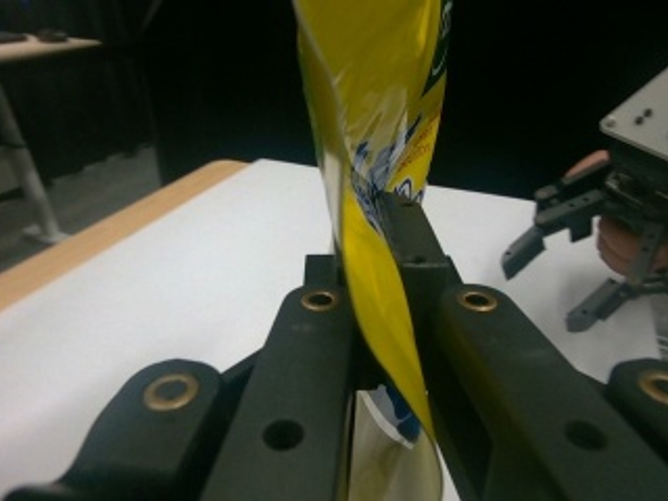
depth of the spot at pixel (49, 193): 2180 mm
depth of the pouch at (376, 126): 101 mm
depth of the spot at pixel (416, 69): 106 mm
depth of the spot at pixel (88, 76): 2266 mm
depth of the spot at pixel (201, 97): 1286 mm
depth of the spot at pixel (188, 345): 354 mm
